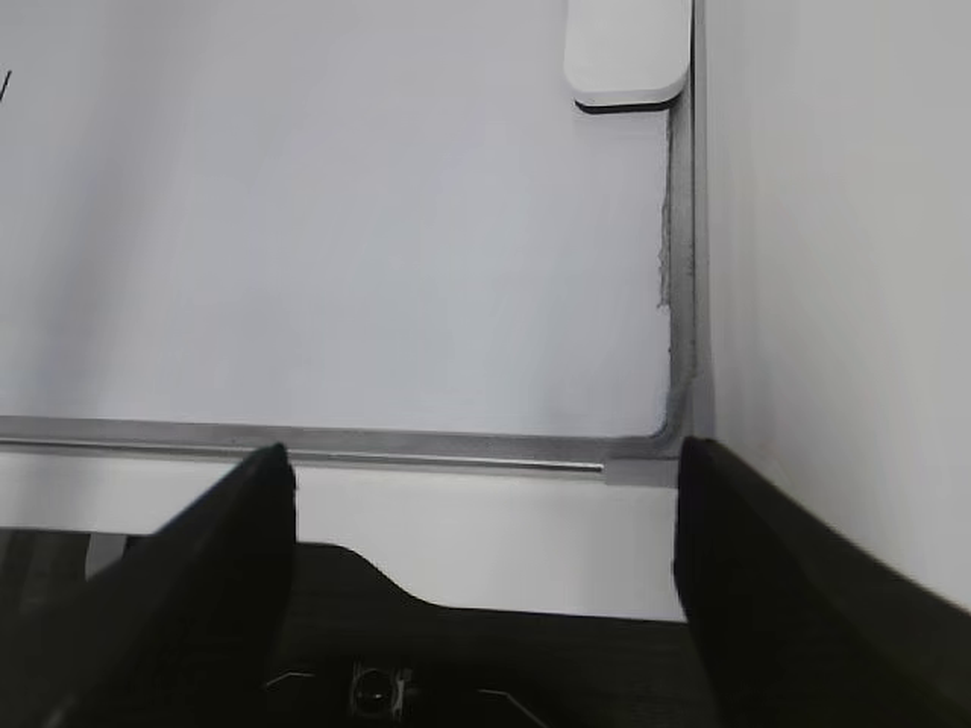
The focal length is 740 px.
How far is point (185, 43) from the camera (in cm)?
47.2
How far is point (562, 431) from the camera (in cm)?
33.9
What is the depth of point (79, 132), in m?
0.465
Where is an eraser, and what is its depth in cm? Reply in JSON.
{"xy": [624, 53], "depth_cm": 37.3}
